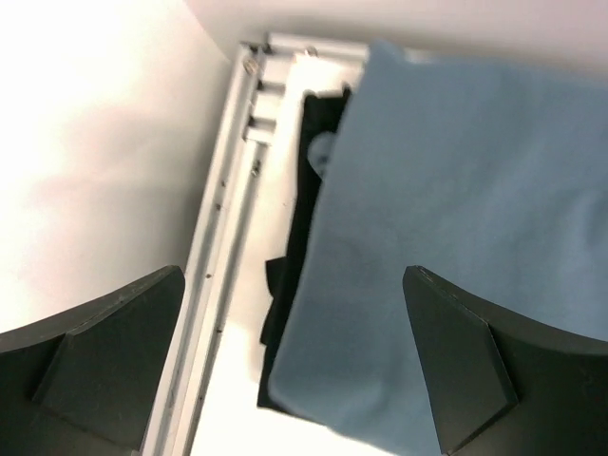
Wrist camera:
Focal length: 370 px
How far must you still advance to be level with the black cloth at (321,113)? approx. 14.7 centimeters
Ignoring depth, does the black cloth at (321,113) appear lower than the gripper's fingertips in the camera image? no
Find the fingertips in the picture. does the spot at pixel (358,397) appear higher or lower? lower
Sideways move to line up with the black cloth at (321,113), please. right 1.6 centimeters
